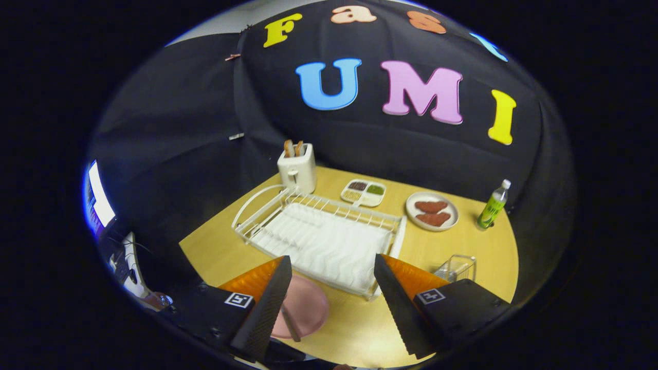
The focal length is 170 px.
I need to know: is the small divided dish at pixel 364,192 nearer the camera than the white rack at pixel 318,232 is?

No.

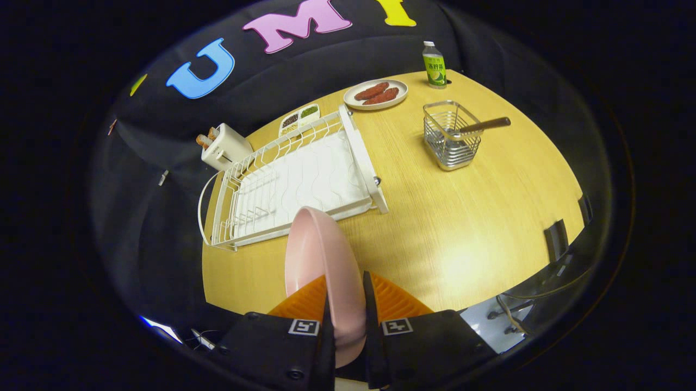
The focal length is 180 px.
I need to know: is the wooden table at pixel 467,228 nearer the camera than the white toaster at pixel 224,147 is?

Yes.

